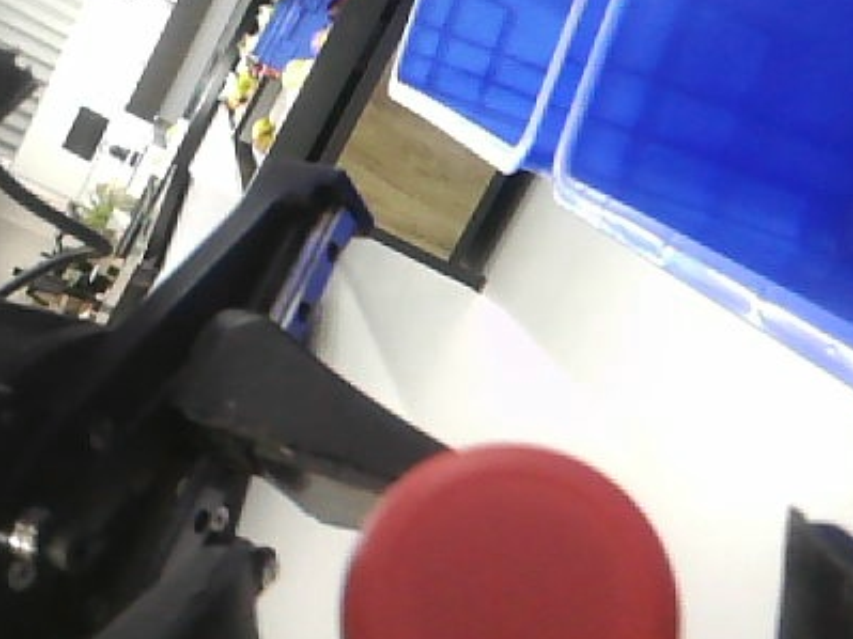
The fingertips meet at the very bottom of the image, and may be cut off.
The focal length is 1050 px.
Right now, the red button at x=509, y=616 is 0.003 metres from the gripper tips.
